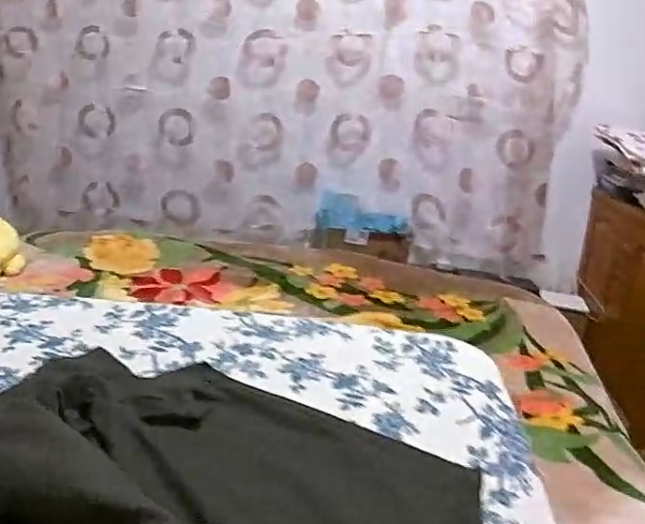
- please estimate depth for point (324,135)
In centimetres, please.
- About 211.3 cm.
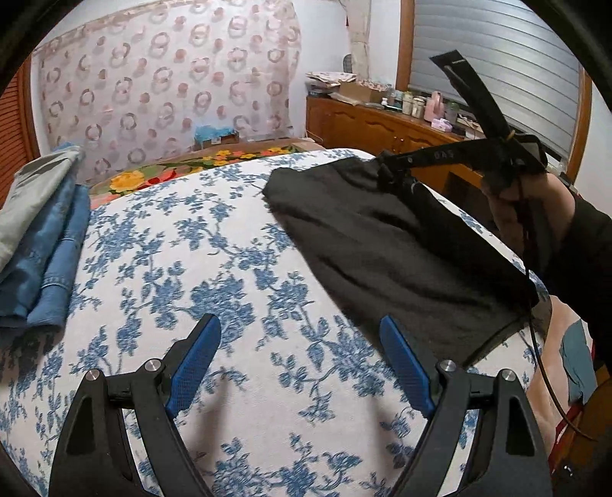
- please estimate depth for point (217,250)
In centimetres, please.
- About 20.5 cm.
